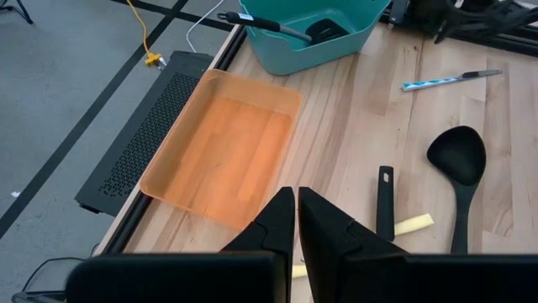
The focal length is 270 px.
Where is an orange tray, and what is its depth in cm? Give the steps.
Location: (212, 168)
Endpoints: (195, 212), (245, 78)
Span in the image = √((245 − 195)² + (212 − 78)²) = 143 px
Actual span ≈ 25.7 cm
Depth = focal length × actual span ÷ span in the image = 270 × 25.7 ÷ 143 = 48.5 cm
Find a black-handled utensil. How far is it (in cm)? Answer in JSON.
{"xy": [324, 30], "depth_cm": 62.7}
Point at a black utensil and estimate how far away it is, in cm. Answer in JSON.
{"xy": [456, 151], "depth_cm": 45.2}
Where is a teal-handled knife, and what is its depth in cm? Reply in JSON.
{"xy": [472, 75], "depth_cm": 57.0}
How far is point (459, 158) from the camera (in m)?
0.452
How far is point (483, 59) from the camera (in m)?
0.596
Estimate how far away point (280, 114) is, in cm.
53.6
